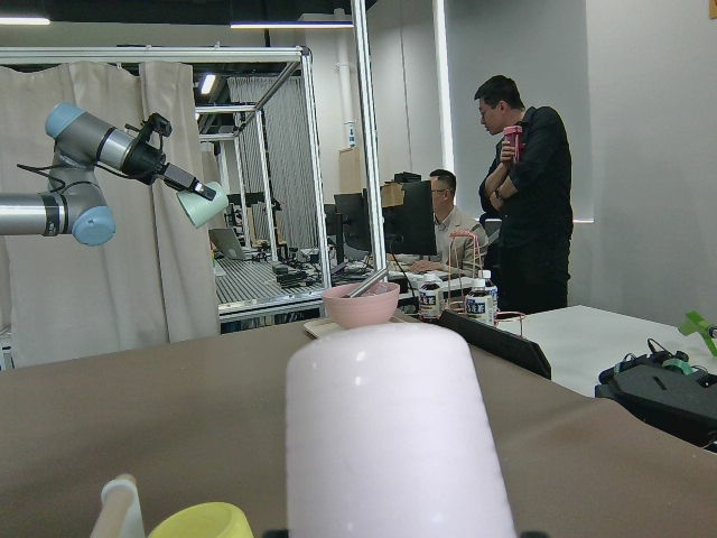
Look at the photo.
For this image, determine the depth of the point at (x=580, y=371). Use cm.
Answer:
About 116.0 centimetres
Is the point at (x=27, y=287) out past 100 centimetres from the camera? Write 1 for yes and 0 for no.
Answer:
1
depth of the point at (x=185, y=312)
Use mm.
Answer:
About 1863 millimetres
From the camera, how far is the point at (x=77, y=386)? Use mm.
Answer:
About 1047 millimetres
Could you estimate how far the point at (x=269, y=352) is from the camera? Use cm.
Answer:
About 116.0 centimetres
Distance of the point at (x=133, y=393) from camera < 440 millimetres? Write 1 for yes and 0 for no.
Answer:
0
